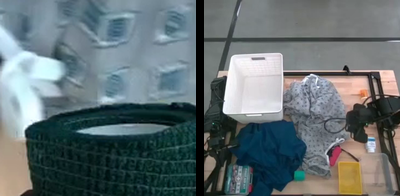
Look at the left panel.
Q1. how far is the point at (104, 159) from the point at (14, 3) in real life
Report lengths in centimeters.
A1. Somewhere around 16.2 centimeters.

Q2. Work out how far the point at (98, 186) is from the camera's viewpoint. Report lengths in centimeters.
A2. 8.5 centimeters or so.

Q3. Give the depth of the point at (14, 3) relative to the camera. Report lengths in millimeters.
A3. Depth: 226 millimeters.

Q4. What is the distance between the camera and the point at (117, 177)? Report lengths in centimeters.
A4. 8.4 centimeters.

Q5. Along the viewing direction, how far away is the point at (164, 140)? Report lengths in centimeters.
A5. The depth is 8.3 centimeters.

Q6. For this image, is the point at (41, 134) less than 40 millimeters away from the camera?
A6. no

